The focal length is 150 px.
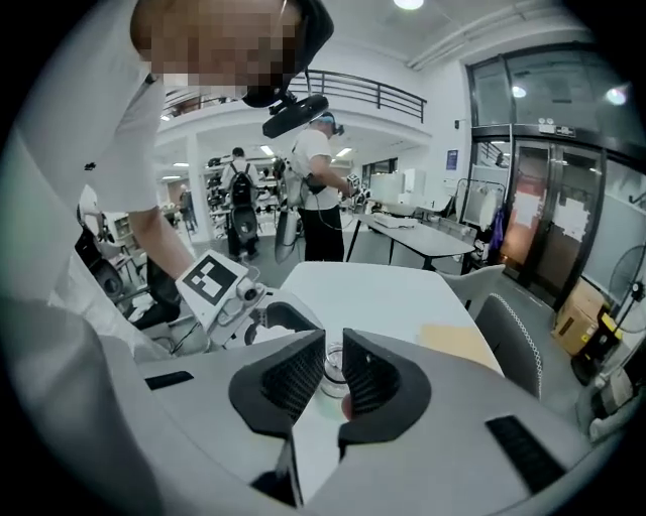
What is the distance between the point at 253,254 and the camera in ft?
7.73

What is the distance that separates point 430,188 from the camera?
10.314 feet

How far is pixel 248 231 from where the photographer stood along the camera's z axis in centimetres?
196.2

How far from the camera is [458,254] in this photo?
812 mm

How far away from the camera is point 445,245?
932 mm

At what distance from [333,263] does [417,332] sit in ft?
1.31

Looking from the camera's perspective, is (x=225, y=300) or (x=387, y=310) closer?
(x=225, y=300)

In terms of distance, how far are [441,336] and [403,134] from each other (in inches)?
157.74

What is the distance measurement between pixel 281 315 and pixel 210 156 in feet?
15.91

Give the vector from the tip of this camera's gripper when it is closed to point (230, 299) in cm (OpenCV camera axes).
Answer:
(-12.0, 0.3, 6.7)

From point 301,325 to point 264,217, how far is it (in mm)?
4004

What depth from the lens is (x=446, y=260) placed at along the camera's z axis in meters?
2.35

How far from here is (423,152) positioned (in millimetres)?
3074

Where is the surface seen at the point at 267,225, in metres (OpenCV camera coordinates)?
(-1.546, -0.791, 3.678)

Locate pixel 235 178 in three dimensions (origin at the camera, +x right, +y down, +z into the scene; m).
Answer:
(-1.230, -1.025, 1.703)

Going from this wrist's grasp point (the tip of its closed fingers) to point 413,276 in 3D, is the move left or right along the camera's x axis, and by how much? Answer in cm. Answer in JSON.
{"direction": "right", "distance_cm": 32.9}

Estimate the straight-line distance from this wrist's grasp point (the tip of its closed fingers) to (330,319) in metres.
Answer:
0.28

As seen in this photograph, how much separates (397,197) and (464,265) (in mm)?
3405

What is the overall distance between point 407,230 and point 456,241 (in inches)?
16.81

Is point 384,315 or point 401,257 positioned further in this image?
point 401,257

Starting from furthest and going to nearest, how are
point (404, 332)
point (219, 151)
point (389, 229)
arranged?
point (219, 151), point (389, 229), point (404, 332)

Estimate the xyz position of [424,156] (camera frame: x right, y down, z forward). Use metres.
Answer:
(2.409, -2.522, 3.074)

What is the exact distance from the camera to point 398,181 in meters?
3.68

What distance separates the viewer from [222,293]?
0.16 metres

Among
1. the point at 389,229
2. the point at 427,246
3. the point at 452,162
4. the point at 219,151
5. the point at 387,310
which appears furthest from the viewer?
the point at 219,151

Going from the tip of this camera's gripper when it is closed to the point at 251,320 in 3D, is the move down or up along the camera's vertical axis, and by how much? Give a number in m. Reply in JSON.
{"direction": "down", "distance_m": 0.034}
